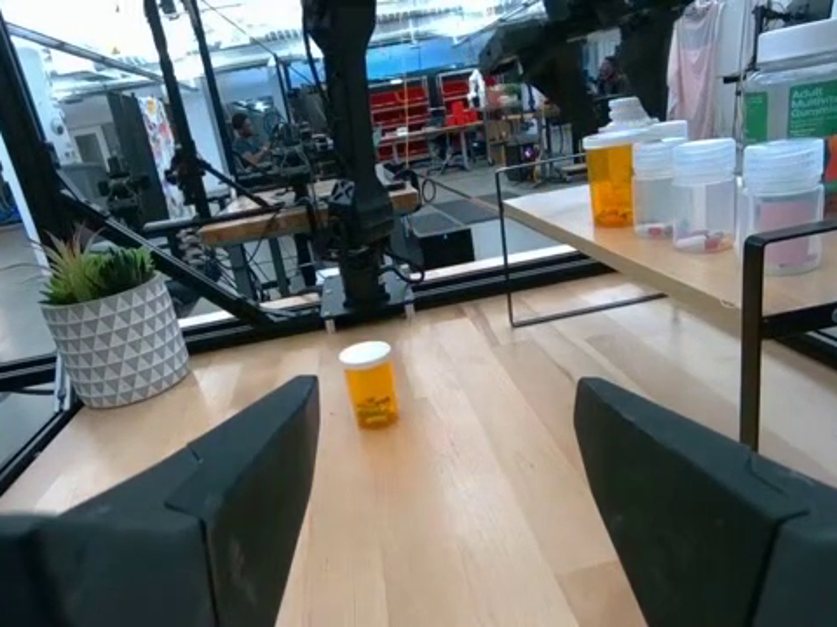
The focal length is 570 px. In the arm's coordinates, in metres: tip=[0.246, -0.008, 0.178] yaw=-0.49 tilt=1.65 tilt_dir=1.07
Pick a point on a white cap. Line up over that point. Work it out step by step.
White cap: at (830, 35)
Where the gripper would land: below the picture
Gap right in the picture ≈ 0.258 m
Gap up in the picture ≈ 0.261 m
Picture right, in the arm's axes = (cos(yaw), sin(yaw)) = (cos(-0.49), sin(-0.49)) = (0.882, -0.471)
Picture up, in the arm's axes = (-sin(yaw), cos(yaw)) = (0.471, 0.882)
Move = gap right × picture right + gap up × picture up = 0.258 × (0.882, -0.471) + 0.261 × (0.471, 0.882) = (0.350, 0.109) m
New position = tip + move = (0.246, -0.008) + (0.350, 0.109) = (0.596, 0.101) m
Distance to move = √(0.350² + 0.109²) = 0.367 m
Lined up to begin with (within 0.02 m)? 0.367 ≥ 0.02, so no
